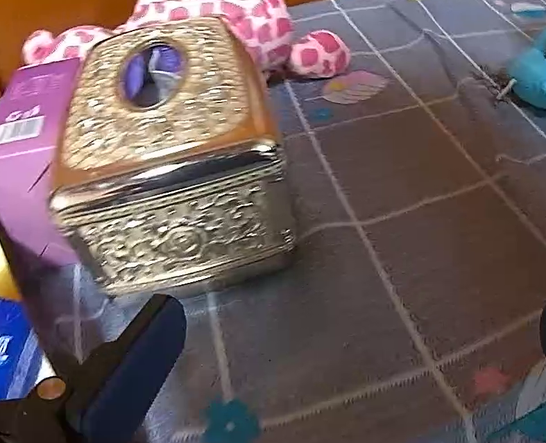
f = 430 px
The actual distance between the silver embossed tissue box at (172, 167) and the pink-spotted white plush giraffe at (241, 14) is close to 7.0 inches.
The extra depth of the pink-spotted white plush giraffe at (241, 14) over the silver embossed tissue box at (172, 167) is 4.6 inches.
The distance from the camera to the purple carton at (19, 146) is 8.6 inches.
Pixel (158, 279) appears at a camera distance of 9.0 inches.
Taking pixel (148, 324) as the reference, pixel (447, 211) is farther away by 6.6 inches.
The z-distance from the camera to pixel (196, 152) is 7.3 inches.
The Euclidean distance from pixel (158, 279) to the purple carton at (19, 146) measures 4.5 inches.
